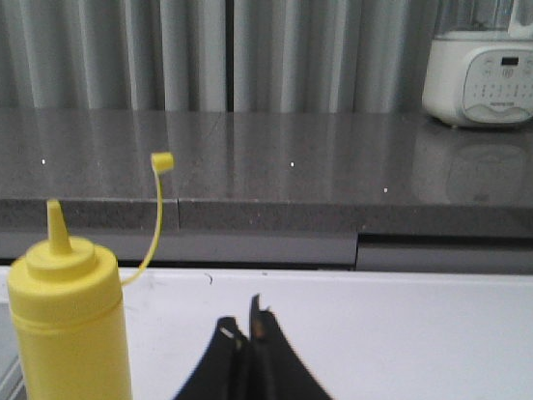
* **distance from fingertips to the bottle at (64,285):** 6.8in
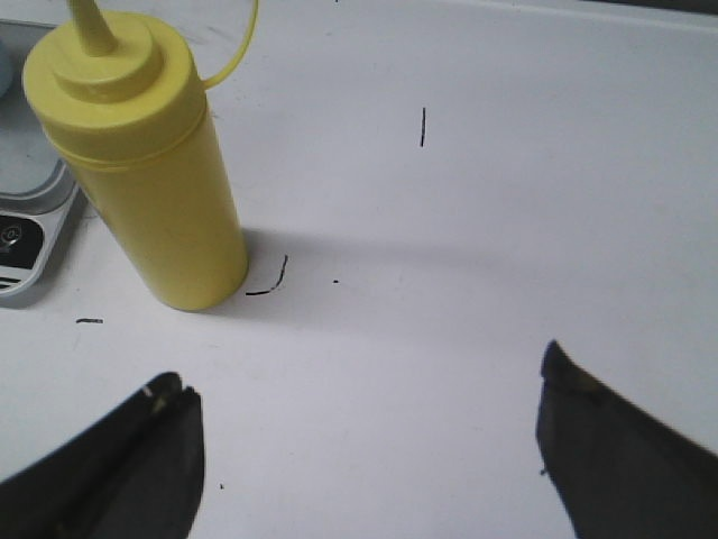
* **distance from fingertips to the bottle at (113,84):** 5.8in
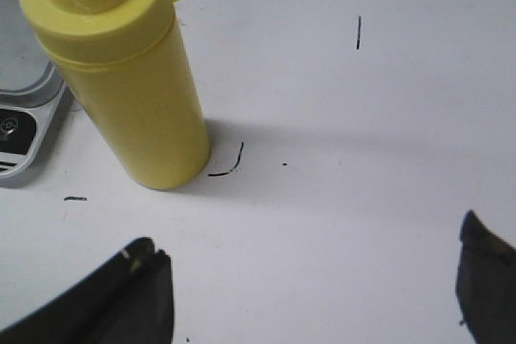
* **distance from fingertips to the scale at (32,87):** 11.6in
